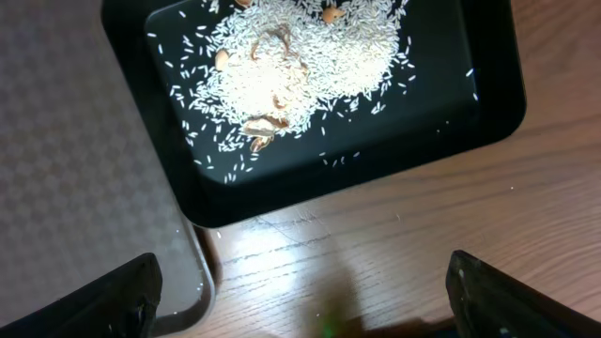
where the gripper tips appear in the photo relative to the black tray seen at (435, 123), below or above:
below
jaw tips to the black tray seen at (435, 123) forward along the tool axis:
18.3 centimetres
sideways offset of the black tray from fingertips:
right: 11.7 centimetres
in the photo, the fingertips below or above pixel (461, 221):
below
